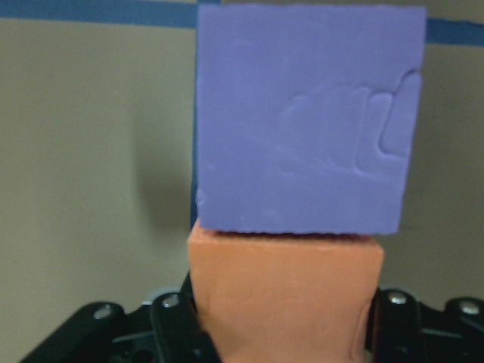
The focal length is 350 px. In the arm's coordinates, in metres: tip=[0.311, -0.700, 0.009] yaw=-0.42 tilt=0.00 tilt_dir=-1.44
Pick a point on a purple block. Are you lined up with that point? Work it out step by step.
Purple block: pixel (308, 90)
Where the gripper would land: (273, 266)
Gap right in the image ≈ 0.006 m
Gap up in the image ≈ 0.075 m
Image right, in the arm's axes = (cos(yaw), sin(yaw)) = (cos(-0.42), sin(-0.42)) = (0.913, -0.408)
Image up, in the arm's axes = (-sin(yaw), cos(yaw)) = (0.408, 0.913)
Move = gap right × image right + gap up × image up = 0.006 × (0.913, -0.408) + 0.075 × (0.408, 0.913) = (0.036, 0.066) m
New position = tip + move = (0.311, -0.700) + (0.036, 0.066) = (0.347, -0.634) m
Length of the move = √(0.036² + 0.066²) = 0.075 m
Lined up (within 0.02 m)? 0.075 ≥ 0.02, so no
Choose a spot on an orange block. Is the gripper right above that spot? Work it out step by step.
Orange block: pixel (281, 298)
Where the gripper would land: (273, 266)
Gap right in the image ≈ -0.001 m
Gap up in the image ≈ 0.014 m, ignoring height (the point only appears below the landing spot because of the viewpoint)
Image right, in the arm's axes = (cos(yaw), sin(yaw)) = (cos(-0.42), sin(-0.42)) = (0.913, -0.408)
Image up, in the arm's axes = (-sin(yaw), cos(yaw)) = (0.408, 0.913)
Move = gap right × image right + gap up × image up = -0.001 × (0.913, -0.408) + 0.014 × (0.408, 0.913) = (0.005, 0.013) m
New position = tip + move = (0.311, -0.700) + (0.005, 0.013) = (0.316, -0.687) m
Length of the move = √(0.005² + 0.013²) = 0.014 m
Lined up (within 0.02 m)? 0.014 < 0.02, so yes
